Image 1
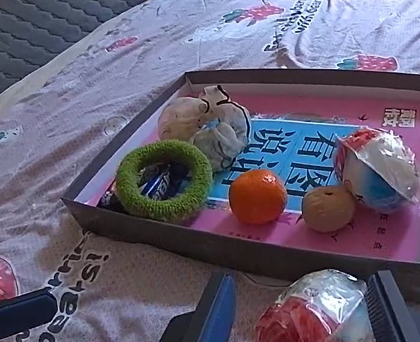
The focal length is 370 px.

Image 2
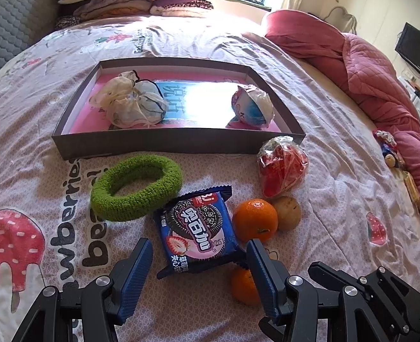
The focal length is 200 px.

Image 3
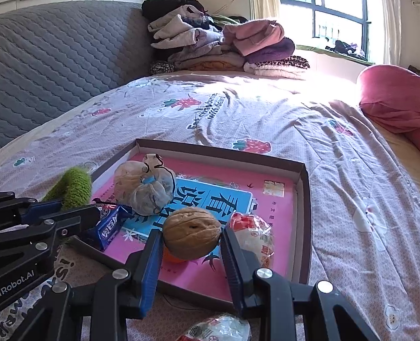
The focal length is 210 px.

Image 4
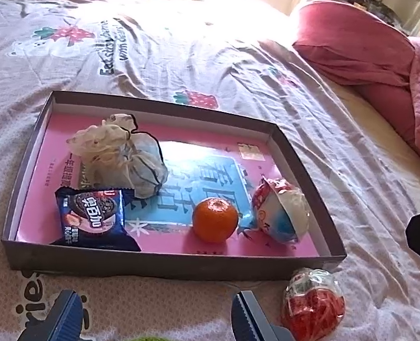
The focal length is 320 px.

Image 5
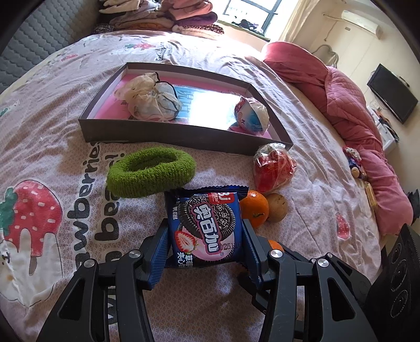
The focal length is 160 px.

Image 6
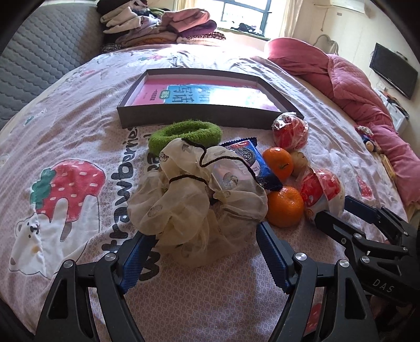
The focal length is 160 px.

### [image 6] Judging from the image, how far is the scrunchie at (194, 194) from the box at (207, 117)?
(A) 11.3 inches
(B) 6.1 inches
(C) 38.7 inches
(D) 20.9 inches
(B)

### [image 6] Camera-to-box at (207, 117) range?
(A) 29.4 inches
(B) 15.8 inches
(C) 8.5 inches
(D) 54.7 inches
(C)

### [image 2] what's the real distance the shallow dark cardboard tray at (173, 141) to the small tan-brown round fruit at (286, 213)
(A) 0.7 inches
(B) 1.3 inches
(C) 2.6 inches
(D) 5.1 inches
(D)

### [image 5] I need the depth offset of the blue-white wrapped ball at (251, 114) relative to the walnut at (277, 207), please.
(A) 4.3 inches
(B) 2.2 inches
(B)

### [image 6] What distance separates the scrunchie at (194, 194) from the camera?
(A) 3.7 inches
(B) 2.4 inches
(A)

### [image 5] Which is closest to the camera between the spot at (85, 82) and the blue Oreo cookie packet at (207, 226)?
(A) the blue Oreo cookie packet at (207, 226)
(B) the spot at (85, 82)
(A)

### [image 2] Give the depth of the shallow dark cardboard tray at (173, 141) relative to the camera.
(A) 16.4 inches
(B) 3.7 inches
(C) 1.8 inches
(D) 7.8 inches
(D)

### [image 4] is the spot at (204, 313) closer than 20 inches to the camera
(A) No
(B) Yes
(B)

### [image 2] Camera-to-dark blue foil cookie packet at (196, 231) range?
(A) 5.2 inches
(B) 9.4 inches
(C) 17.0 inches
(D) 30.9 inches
(A)

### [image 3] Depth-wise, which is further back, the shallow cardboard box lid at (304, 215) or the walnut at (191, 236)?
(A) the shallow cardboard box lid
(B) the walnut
(A)

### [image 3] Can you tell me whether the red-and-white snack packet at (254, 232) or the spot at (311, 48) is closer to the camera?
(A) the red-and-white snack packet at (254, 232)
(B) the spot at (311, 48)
(A)

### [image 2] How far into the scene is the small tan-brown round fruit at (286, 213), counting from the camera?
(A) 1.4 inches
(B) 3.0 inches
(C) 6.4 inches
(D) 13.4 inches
(C)

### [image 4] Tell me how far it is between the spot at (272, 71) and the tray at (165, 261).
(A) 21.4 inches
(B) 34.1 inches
(A)

